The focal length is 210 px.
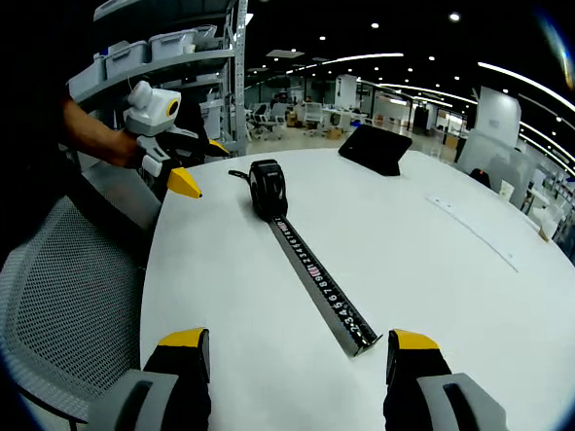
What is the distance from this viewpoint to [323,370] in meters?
0.135

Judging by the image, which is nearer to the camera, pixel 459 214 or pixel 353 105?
pixel 459 214

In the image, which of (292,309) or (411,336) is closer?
(411,336)

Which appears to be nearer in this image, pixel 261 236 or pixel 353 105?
pixel 261 236

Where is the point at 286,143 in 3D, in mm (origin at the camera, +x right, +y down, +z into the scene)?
(-28, -1322, 3624)

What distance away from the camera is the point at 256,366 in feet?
0.454

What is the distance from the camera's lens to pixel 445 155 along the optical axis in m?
3.495

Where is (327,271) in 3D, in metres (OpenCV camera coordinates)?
(0.044, 0.062, 0.218)

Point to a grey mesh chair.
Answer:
[53, 275]

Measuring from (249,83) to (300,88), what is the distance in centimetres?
140.7

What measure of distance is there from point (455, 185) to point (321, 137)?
3883mm

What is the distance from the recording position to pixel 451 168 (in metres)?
0.739

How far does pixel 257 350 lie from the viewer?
15.2cm

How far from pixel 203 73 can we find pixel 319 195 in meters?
1.427

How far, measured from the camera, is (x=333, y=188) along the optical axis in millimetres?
434

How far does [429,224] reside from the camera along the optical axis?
1.067 feet

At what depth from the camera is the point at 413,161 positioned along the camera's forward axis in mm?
711

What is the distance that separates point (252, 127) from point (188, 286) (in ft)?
15.081
